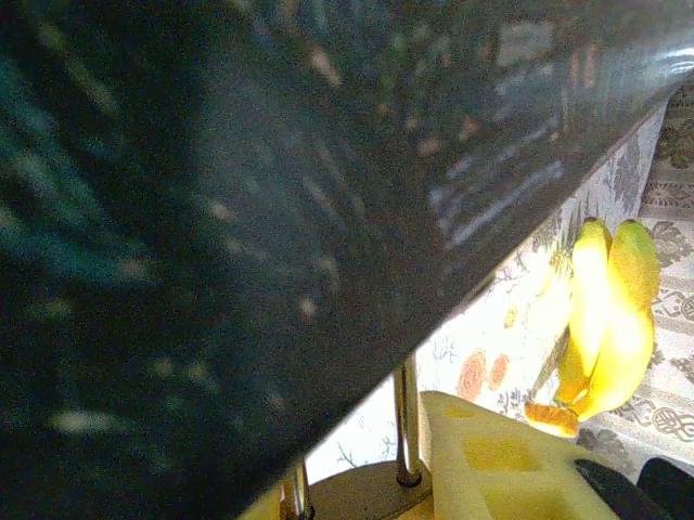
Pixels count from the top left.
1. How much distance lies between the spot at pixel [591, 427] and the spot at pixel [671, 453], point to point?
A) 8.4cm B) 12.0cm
A)
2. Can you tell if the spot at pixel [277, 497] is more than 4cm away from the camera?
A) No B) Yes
B)
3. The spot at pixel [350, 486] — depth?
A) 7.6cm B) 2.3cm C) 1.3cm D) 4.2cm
A)
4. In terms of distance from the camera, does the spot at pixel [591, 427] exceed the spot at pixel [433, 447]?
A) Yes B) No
A)
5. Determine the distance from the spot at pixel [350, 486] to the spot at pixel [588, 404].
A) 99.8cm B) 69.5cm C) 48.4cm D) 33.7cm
D)
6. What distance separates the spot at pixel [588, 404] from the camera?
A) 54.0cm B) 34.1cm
B)
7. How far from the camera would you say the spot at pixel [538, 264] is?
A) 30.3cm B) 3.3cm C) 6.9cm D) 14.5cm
A)
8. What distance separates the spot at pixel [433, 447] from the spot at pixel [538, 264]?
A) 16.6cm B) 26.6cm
B)
